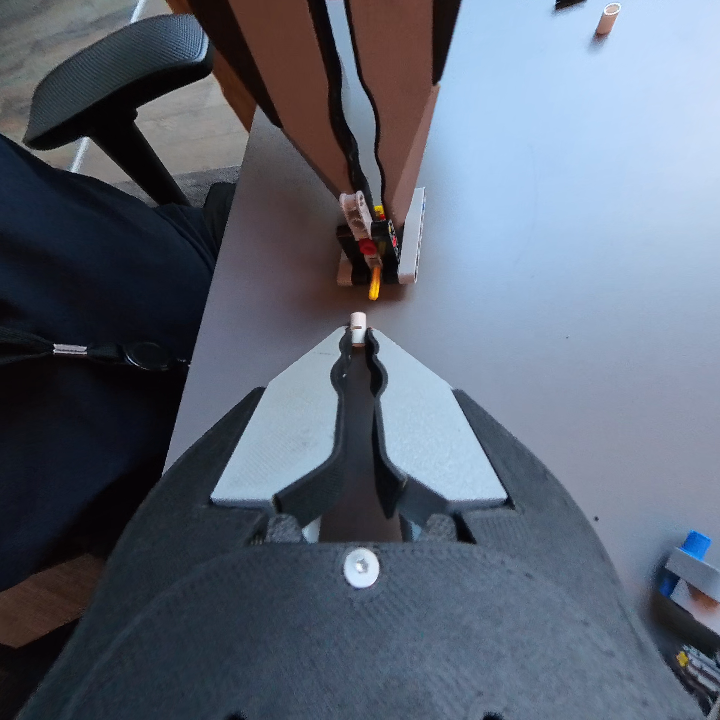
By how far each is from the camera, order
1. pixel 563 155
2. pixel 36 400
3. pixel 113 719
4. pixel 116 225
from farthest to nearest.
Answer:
pixel 116 225 → pixel 36 400 → pixel 563 155 → pixel 113 719

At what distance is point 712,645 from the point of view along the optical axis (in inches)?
3.84

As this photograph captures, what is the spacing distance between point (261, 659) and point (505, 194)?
7.44 inches

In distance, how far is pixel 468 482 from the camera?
6.8 cm

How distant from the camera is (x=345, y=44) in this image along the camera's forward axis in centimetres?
21.2

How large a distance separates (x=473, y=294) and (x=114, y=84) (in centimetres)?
40.0

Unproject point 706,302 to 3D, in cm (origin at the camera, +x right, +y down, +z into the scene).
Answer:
(13.8, -2.3, 12.0)

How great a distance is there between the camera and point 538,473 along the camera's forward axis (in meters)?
0.070

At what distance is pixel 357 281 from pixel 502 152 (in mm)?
103

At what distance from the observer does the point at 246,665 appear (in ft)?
0.131

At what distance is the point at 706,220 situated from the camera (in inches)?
4.99

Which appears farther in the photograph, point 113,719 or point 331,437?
point 331,437

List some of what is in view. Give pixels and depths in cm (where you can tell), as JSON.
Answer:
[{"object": "yellow axle", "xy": [375, 288], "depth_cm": 14.9}, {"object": "counter", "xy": [545, 272], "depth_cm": 14.0}, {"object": "small brick assembly", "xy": [380, 249], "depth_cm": 13.9}, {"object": "white sleeve", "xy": [357, 323]}]

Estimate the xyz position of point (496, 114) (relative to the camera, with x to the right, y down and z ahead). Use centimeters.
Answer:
(7.5, -13.4, 16.5)

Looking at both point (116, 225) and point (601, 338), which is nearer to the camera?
point (601, 338)

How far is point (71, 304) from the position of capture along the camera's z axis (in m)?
0.189

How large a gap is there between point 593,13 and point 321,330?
226 mm

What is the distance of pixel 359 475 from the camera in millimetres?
140
